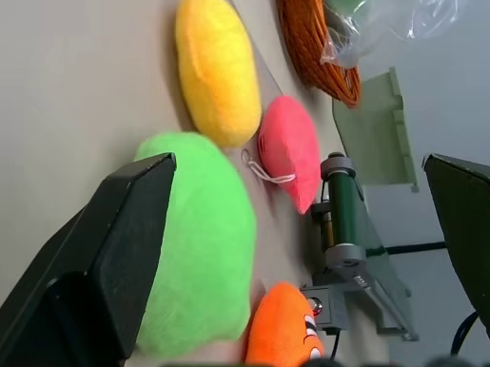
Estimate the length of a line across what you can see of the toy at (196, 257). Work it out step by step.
Actual size ~ 9.4 cm
Endpoints: (195, 134), (198, 345)
Size in pixels = sqrt((198 - 195)**2 + (345 - 134)**2) = 211 px
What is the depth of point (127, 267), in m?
0.069
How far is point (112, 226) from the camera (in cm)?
6.5
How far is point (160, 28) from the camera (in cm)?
22.2
